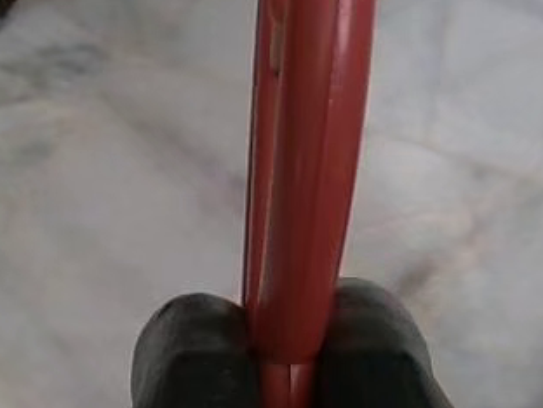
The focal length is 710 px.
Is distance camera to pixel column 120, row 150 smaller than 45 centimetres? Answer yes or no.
no
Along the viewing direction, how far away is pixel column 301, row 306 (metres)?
approx. 0.072 metres
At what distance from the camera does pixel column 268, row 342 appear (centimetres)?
approx. 7.3 centimetres
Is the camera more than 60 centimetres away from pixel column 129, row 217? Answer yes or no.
yes
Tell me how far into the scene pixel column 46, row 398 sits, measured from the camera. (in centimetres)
approx. 70.0 centimetres
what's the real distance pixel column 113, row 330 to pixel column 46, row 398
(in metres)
approx. 0.100 metres
